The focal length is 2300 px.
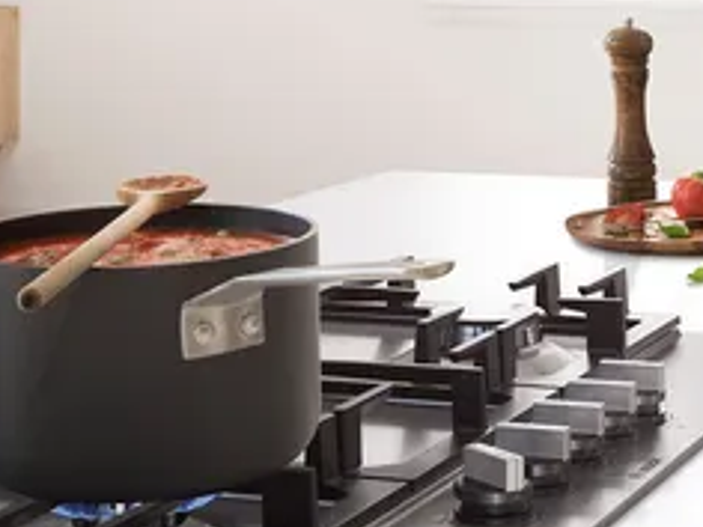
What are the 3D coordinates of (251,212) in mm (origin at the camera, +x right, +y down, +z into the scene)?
(-46, -23, 1050)

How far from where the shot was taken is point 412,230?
2.09 m

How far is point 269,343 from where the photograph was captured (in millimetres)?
935

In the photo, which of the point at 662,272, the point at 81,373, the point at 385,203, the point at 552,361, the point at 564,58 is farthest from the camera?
the point at 564,58

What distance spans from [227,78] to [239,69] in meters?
0.05

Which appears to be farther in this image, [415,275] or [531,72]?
[531,72]

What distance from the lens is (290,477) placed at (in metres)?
0.96

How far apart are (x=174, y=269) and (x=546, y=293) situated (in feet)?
2.22

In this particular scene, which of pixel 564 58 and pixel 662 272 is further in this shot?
pixel 564 58

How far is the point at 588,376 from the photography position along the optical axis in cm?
128

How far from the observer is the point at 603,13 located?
699cm

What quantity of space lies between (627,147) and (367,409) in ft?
3.53

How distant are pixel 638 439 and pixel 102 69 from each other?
649cm

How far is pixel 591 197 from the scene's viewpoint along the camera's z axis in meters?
2.41

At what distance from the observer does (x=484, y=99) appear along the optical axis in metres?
7.19

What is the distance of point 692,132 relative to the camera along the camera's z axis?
22.9 ft

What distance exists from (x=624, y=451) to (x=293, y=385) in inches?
11.6

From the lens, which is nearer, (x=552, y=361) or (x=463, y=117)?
(x=552, y=361)

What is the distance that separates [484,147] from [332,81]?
549 millimetres

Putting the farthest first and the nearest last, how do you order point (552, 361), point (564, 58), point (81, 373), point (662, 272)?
point (564, 58) > point (662, 272) > point (552, 361) > point (81, 373)

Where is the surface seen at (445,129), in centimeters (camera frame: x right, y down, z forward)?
(30, -42, 724)

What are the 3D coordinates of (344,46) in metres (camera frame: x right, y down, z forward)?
(-0.02, -0.69, 7.34)

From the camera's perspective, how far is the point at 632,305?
172 cm
